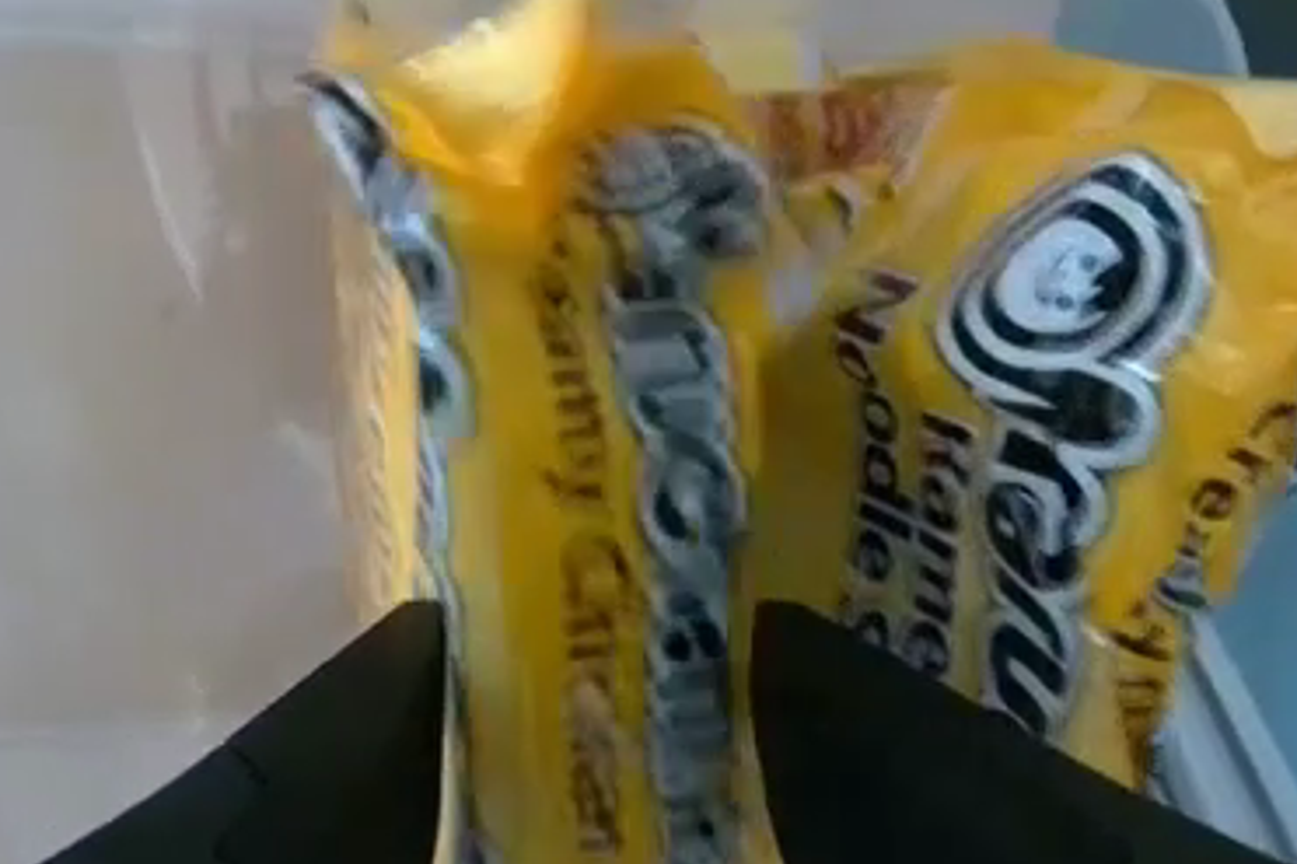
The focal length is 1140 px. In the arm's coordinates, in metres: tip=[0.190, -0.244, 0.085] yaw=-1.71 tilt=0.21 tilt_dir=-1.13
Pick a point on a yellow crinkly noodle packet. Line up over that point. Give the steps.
Yellow crinkly noodle packet: pixel (575, 522)
Spot straight below the gripper: (615, 658)
Gap right in the image ≈ -0.006 m
Gap up in the image ≈ 0.017 m
Image right, in the arm's axes = (cos(yaw), sin(yaw)) = (cos(-1.71), sin(-1.71)) = (-0.139, -0.990)
Image up, in the arm's axes = (-sin(yaw), cos(yaw)) = (0.990, -0.139)
Move = gap right × image right + gap up × image up = -0.006 × (-0.139, -0.990) + 0.017 × (0.990, -0.139) = (0.018, 0.004) m
New position = tip + move = (0.190, -0.244) + (0.018, 0.004) = (0.208, -0.240) m
Length of the move = √(0.018² + 0.004²) = 0.018 m
Already lined up (within 0.02 m)? 0.018 < 0.02, so yes
